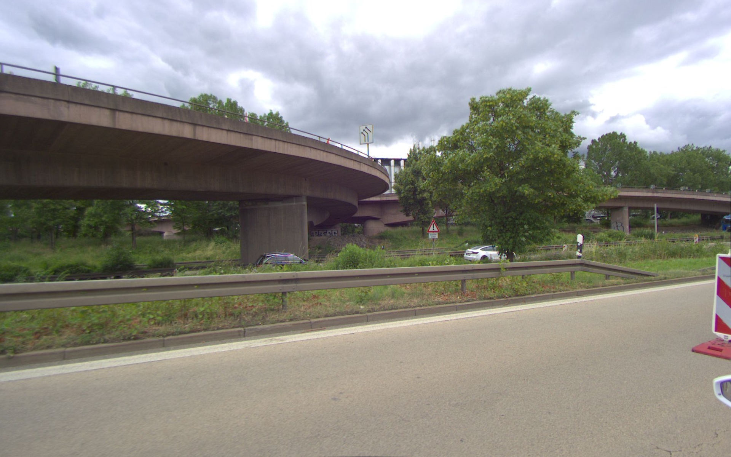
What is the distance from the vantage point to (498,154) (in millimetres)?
14356

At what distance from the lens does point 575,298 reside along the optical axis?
8.40 meters

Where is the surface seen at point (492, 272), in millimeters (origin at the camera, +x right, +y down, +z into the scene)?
(2810, 882, 8468)

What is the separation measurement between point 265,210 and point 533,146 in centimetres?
1992

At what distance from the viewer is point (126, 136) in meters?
15.5

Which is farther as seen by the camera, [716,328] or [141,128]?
[141,128]

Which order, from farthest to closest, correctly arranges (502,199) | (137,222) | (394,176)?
1. (394,176)
2. (137,222)
3. (502,199)

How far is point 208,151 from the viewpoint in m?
19.0

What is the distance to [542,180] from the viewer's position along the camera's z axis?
16045 mm

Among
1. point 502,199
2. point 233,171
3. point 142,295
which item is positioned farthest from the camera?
point 233,171

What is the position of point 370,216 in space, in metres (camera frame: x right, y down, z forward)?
(0.44, -2.94, 75.72)

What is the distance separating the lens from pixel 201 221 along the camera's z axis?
158 feet

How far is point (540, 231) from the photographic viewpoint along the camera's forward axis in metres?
15.4

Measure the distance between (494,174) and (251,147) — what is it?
40.4ft

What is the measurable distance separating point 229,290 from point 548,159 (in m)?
12.7

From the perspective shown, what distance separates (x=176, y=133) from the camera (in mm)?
15467

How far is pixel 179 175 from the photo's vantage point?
64.7 feet

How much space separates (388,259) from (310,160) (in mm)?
12484

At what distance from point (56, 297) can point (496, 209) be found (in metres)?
14.7

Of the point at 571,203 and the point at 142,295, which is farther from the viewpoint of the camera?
the point at 571,203

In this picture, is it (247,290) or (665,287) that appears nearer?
(247,290)

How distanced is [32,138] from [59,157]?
65.3 inches

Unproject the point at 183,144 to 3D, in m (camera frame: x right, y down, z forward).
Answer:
(-8.58, -3.87, 17.41)
